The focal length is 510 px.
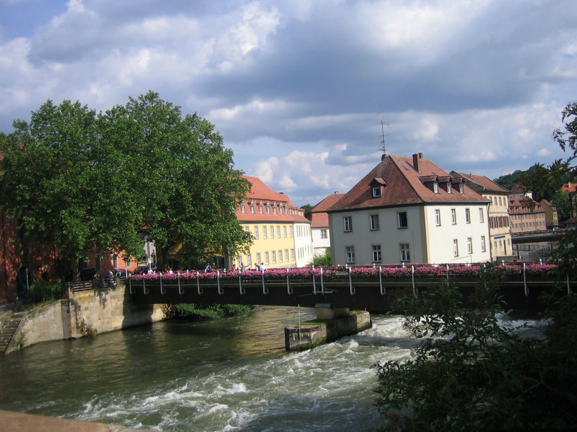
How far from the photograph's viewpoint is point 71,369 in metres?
23.8

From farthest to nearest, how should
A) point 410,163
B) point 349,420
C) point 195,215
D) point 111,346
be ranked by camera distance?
point 410,163, point 195,215, point 111,346, point 349,420

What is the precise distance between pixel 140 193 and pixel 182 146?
5684mm

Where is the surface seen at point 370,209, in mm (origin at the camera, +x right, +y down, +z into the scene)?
(6456, -548, 40564)

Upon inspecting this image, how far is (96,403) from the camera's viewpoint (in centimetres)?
1795

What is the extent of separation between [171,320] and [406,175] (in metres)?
21.4

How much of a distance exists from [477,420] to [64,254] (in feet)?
105

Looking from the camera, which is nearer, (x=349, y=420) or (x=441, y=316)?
(x=441, y=316)

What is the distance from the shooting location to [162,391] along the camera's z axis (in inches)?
748

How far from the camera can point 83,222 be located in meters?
30.8

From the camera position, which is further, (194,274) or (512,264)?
(194,274)

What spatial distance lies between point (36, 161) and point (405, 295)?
29.5 metres

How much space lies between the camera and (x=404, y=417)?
6184mm

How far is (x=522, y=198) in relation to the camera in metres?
7.73

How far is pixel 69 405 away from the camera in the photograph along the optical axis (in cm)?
1809

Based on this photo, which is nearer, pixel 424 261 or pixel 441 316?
pixel 441 316

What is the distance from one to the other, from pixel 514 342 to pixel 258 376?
14.9m

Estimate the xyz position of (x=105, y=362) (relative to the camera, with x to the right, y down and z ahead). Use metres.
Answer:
(-8.86, 7.12, 24.93)

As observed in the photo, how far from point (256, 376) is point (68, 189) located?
17.1m

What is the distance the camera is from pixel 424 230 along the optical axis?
38403mm

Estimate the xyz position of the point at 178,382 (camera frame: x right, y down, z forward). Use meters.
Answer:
(-4.31, 6.55, 20.20)

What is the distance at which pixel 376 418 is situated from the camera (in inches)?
580

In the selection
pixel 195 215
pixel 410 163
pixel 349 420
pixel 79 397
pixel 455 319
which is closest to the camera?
pixel 455 319
